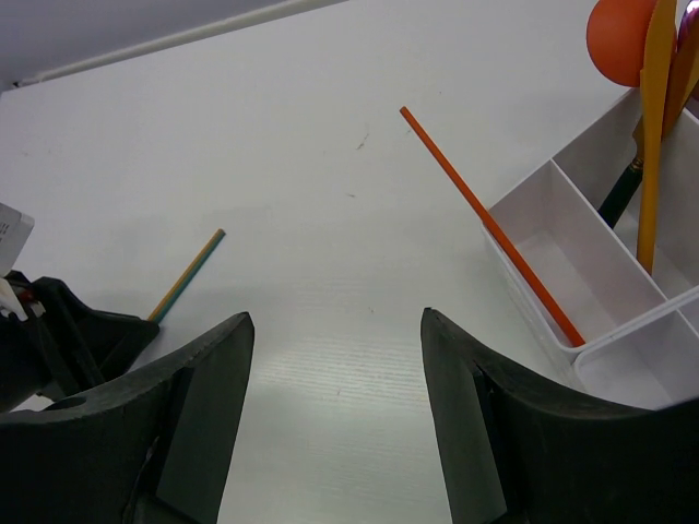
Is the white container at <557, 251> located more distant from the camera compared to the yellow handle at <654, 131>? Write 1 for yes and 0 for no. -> 1
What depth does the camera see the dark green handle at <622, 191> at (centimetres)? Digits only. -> 23.3
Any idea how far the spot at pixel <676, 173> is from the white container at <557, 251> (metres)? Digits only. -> 0.094
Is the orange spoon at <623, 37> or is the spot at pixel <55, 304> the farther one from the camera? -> spot at pixel <55, 304>
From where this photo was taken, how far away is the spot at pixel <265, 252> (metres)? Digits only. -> 0.391
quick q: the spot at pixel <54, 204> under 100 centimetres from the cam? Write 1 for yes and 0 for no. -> 1
